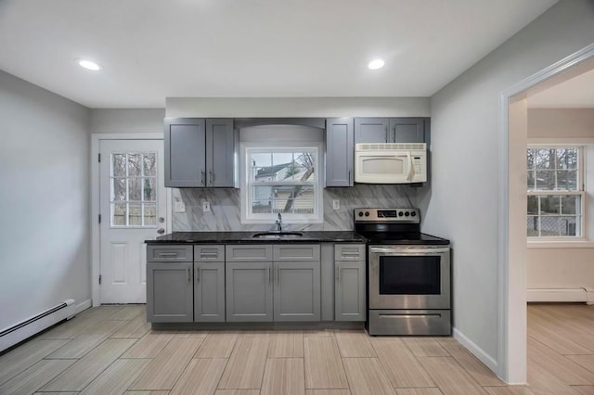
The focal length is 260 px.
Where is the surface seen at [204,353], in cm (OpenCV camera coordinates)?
(-80, 136, 230)

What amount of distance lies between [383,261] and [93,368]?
262 centimetres

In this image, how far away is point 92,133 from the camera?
10.9ft

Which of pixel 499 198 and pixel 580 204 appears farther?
pixel 580 204

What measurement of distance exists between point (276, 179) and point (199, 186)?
0.92m

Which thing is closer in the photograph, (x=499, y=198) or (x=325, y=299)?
(x=499, y=198)

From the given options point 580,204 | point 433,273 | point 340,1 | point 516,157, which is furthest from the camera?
point 580,204

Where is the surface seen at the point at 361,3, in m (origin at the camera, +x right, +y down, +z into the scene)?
(0.37, -1.13, 1.54)

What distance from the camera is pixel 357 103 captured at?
2998 mm

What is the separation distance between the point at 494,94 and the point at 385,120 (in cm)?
109

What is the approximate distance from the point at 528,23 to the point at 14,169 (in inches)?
168

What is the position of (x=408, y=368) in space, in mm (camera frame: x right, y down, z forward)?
(877, 1343, 2076)

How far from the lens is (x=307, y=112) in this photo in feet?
9.81

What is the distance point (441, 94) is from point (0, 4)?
3440 mm

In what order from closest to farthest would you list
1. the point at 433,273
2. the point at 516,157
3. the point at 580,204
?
the point at 516,157 → the point at 433,273 → the point at 580,204

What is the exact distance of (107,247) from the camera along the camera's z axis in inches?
131

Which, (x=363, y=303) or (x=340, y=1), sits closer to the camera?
(x=340, y=1)

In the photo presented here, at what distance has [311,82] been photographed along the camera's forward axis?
2.59 meters

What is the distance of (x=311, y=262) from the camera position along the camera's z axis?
2668 mm

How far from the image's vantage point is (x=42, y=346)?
2.41 meters

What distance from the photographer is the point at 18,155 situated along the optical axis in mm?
2473

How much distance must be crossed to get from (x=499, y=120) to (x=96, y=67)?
10.8 feet

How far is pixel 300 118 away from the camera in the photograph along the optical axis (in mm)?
2990
